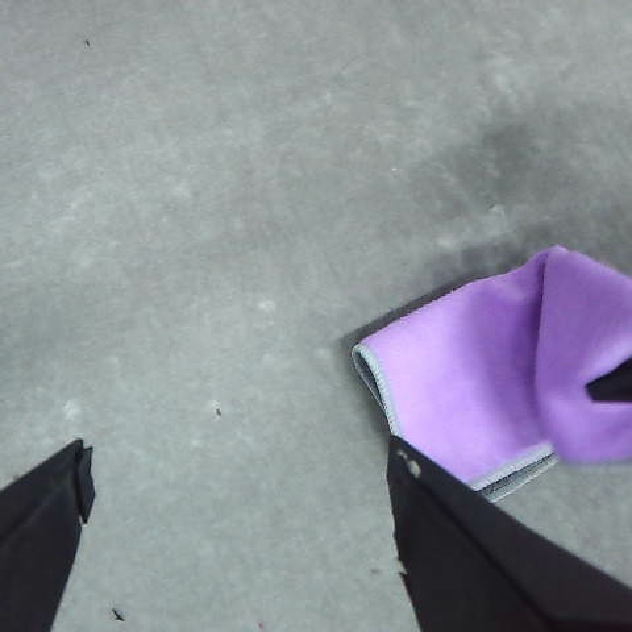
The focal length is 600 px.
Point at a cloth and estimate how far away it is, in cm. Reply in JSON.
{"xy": [479, 375], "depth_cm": 35.6}
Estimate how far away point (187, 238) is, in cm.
36.4
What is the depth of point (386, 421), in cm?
35.9
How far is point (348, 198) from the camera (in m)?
0.390
